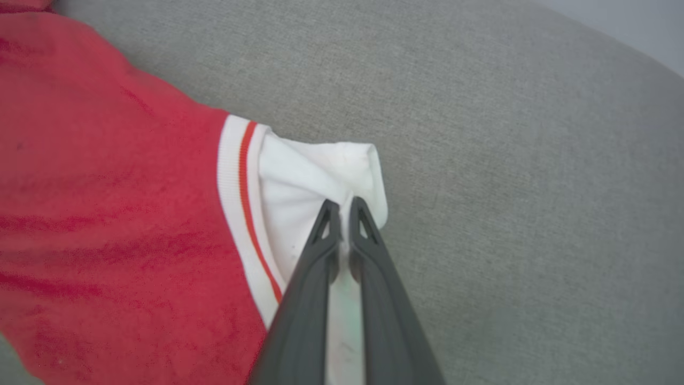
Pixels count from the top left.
depth from camera for the spot at (x=57, y=83)
13.0 cm
From the camera's point of view, is the spot at (x=256, y=107) or the spot at (x=596, y=123) farther away?
The spot at (x=596, y=123)
Looking at this photo, what's the depth of the spot at (x=463, y=45)?
20.9 cm
Distance of the spot at (x=215, y=22) from the lens?
18.7 cm
